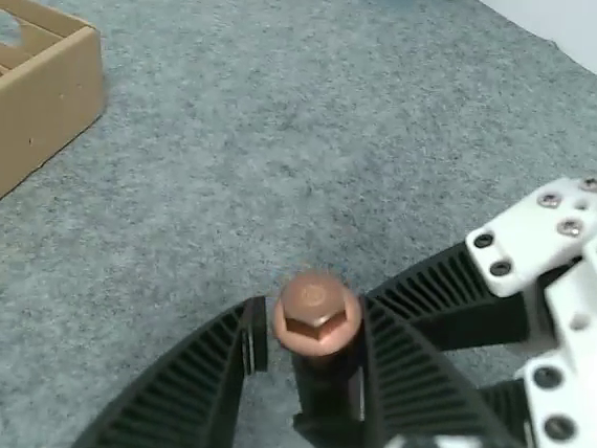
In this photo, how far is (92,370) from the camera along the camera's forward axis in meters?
0.234

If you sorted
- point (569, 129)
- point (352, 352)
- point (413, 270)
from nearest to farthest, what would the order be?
point (352, 352)
point (413, 270)
point (569, 129)

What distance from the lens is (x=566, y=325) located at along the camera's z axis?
0.102 m

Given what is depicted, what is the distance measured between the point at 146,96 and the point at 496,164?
0.989 feet

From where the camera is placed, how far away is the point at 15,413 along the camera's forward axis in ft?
0.701

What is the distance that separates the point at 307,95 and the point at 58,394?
30.2cm

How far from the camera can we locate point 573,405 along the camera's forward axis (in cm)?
9.3

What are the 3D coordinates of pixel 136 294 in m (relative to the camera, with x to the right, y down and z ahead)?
(-0.090, 0.040, 0.264)

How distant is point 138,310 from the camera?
0.259 meters

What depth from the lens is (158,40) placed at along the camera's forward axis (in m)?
0.422

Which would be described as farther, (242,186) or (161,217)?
(242,186)

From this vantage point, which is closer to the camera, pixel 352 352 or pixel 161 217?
pixel 352 352

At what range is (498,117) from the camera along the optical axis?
0.469 meters

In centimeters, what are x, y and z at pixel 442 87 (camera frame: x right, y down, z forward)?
(14.5, -13.8, 48.2)

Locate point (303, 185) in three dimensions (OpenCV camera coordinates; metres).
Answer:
(0.003, -0.028, 0.348)

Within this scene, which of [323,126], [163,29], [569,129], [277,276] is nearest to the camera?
[277,276]

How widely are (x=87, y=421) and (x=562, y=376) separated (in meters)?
0.204

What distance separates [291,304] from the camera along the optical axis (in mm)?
108

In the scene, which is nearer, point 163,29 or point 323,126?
point 323,126

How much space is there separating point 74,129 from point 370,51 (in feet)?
1.004

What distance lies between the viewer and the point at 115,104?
1.176 ft

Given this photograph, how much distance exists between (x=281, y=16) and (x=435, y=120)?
7.79 inches

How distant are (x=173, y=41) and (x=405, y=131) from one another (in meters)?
0.222
